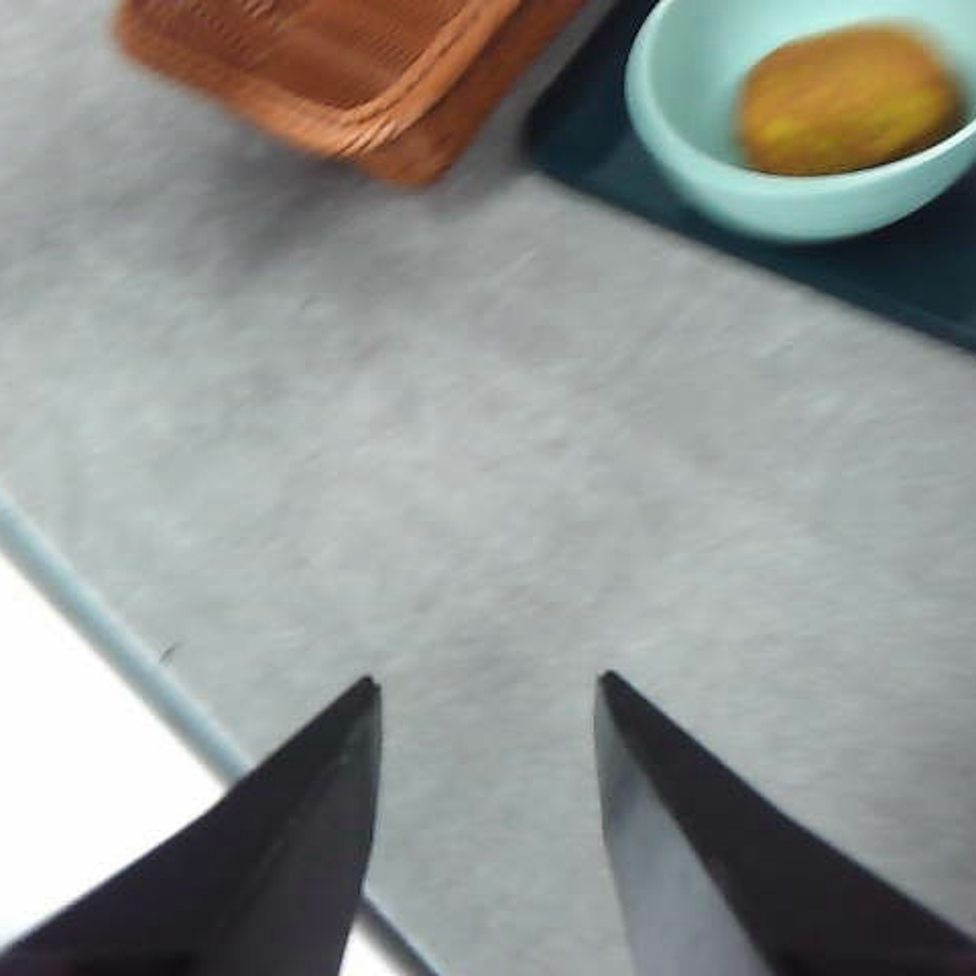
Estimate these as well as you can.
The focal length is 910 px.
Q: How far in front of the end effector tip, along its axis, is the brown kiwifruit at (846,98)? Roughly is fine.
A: About 21 centimeters.
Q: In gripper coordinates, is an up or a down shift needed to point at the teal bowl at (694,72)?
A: Up.
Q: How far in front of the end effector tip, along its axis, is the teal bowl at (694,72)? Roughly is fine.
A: About 26 centimeters.
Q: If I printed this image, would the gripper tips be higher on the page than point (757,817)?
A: Yes.
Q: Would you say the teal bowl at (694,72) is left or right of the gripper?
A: Right.
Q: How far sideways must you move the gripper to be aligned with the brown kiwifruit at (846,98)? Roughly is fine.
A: Right by 11 centimeters.
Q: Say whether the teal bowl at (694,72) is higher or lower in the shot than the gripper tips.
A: Higher.
